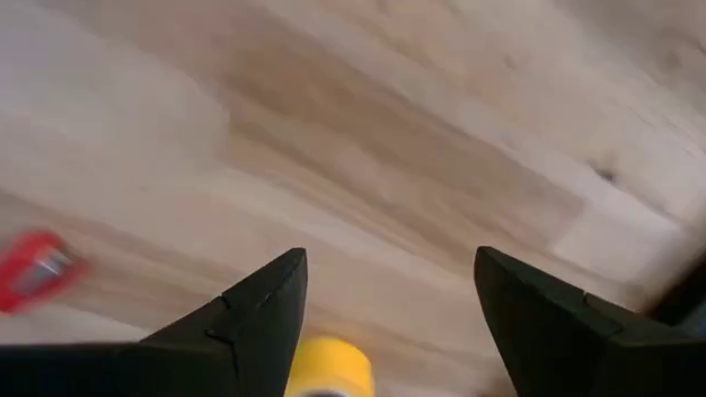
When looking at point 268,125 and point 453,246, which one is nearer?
point 268,125

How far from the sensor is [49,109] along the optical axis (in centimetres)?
14.3

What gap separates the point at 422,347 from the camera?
218mm

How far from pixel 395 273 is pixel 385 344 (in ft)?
0.17

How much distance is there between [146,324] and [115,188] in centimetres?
7.7

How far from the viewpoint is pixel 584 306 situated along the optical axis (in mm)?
68

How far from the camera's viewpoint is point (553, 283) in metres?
0.08

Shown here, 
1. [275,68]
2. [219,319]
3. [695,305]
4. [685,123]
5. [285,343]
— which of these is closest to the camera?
[219,319]

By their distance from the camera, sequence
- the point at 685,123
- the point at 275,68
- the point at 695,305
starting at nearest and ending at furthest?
the point at 275,68, the point at 685,123, the point at 695,305

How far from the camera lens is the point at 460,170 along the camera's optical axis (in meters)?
0.17

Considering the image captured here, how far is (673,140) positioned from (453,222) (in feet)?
0.38

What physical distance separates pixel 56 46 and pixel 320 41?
0.313ft

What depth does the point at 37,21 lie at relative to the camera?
0.13 metres

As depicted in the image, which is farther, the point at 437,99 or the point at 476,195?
the point at 476,195

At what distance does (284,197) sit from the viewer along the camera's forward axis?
0.550 ft

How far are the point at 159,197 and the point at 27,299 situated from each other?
80mm

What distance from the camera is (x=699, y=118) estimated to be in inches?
6.68

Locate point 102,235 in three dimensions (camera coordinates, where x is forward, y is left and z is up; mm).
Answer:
(167, 114, -17)

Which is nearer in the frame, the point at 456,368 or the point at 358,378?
the point at 358,378

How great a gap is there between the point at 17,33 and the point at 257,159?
0.302 feet

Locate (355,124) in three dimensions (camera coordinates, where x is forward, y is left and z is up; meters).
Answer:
(0.156, -0.001, 0.032)

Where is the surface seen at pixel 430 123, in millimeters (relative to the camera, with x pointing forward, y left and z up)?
(159, -34, 33)

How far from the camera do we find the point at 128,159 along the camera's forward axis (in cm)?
15.4
